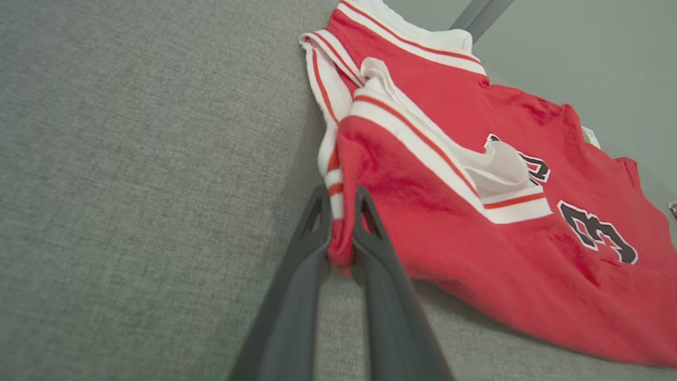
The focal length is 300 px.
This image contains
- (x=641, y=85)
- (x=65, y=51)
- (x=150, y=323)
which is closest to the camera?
(x=150, y=323)

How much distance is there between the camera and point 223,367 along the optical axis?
101 mm

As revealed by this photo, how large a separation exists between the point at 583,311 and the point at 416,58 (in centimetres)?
21.0

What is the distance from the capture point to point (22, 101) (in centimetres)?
10.7

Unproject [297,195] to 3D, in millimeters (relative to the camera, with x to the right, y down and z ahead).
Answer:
(-19, 2, 141)

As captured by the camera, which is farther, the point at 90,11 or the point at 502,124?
the point at 502,124

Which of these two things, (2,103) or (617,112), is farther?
(617,112)

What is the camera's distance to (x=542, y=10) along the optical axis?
0.57 m

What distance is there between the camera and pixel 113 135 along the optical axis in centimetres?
11.7

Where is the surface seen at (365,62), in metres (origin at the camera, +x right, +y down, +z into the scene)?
(0.018, -0.085, 0.196)

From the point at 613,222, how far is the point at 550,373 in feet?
0.60

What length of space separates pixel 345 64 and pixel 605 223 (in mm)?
256

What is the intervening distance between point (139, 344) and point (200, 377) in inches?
0.87

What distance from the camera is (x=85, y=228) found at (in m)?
0.10

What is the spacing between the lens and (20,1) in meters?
0.13

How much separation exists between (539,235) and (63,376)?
228 mm

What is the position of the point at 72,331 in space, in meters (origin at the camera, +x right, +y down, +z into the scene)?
(-0.081, 0.043, 0.087)

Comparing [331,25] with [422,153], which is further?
[331,25]

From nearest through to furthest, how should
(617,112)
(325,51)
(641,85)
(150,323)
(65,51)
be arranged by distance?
(150,323), (65,51), (325,51), (641,85), (617,112)

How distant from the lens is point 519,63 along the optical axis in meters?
0.66

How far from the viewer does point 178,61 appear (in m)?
0.15

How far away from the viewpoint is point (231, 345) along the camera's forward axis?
0.342 feet

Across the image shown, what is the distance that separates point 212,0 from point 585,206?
0.33m
